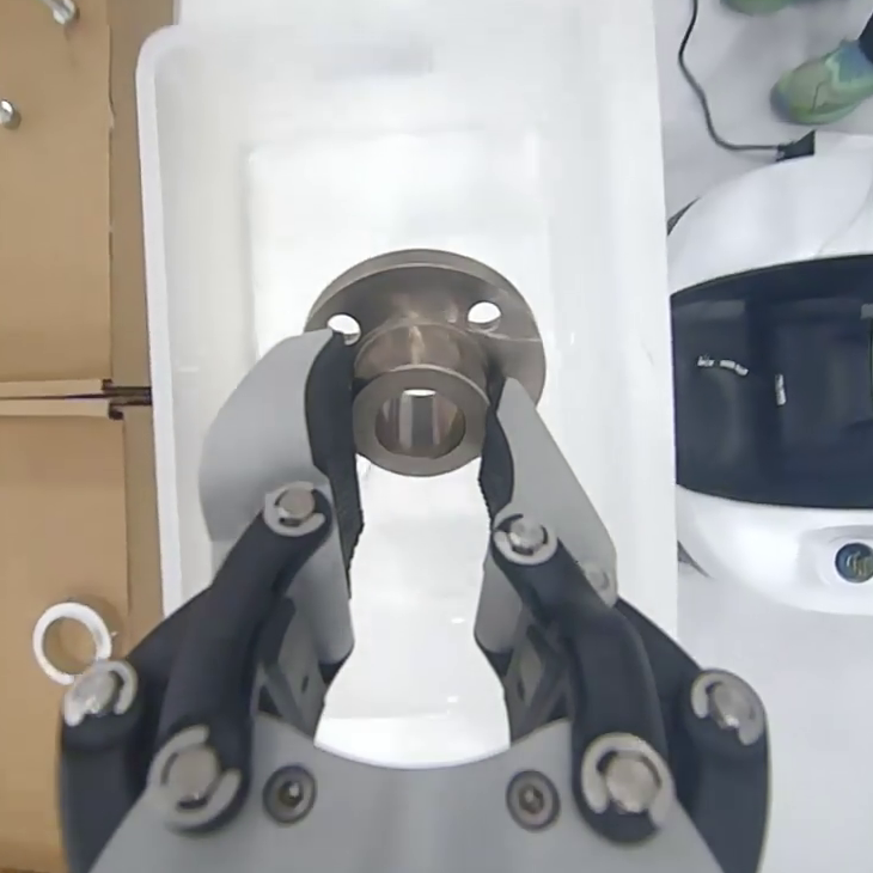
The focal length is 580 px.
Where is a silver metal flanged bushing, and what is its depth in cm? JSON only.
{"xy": [431, 324], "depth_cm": 11.5}
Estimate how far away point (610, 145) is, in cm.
32.2
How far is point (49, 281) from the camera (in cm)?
34.1
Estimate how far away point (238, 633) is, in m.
0.074
